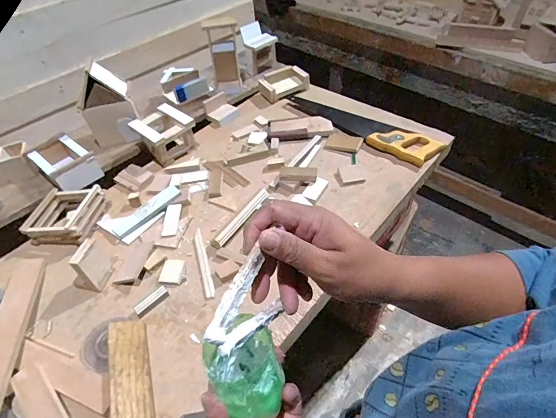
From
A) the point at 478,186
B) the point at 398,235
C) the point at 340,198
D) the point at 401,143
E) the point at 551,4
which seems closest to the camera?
the point at 340,198

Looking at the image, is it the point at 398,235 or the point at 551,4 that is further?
the point at 551,4

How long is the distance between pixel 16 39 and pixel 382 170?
2.857ft

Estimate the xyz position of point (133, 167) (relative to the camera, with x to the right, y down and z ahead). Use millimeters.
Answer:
(-338, -97, 830)

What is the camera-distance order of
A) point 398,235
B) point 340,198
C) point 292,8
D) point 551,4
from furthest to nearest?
point 292,8
point 551,4
point 398,235
point 340,198

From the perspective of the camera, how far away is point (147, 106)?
40.00 inches

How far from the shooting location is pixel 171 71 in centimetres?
100.7

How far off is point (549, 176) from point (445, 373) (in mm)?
1413

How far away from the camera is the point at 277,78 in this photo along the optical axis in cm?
108.0

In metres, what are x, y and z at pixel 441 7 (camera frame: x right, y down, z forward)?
(0.802, -0.988, 1.739)

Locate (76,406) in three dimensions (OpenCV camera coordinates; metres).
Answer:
(-0.275, 0.269, 0.483)

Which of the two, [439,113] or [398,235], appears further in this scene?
[439,113]

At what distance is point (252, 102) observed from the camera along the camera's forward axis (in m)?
1.037

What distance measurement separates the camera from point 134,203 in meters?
0.754

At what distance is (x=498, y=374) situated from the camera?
23.0 cm

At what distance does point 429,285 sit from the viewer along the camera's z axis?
28.7cm

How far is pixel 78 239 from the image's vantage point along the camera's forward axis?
67.6cm

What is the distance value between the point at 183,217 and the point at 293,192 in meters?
0.236

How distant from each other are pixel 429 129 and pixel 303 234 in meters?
0.739

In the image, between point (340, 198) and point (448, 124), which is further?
point (448, 124)

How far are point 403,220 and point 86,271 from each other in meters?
0.810

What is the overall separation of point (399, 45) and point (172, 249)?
4.337ft

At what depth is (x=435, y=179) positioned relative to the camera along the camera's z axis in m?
1.708
